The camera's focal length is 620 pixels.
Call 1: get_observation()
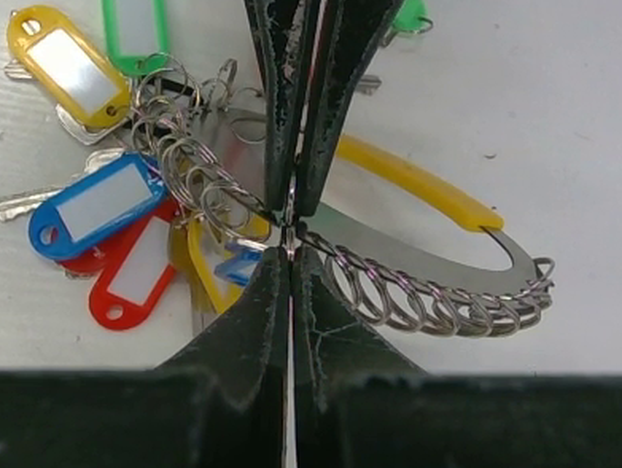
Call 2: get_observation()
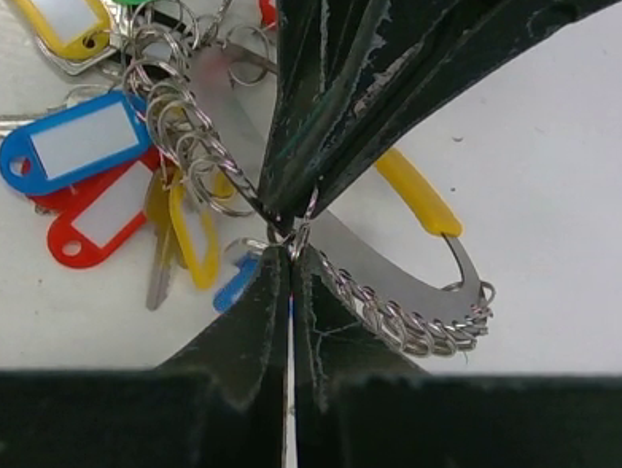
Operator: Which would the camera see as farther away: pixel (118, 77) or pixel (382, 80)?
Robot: Pixel (118, 77)
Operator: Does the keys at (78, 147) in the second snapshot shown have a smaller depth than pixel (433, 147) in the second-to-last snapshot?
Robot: Yes
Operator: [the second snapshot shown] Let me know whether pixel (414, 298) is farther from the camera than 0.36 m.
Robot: No
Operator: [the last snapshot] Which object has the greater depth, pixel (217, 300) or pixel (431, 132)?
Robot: Pixel (431, 132)
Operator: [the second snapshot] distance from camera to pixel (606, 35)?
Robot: About 0.344 m
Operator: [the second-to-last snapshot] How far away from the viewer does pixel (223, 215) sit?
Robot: About 0.186 m
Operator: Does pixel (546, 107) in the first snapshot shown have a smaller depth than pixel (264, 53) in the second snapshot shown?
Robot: No
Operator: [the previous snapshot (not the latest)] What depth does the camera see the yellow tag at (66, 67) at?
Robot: About 0.210 m
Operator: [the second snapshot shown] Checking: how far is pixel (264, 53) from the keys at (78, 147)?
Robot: About 0.080 m
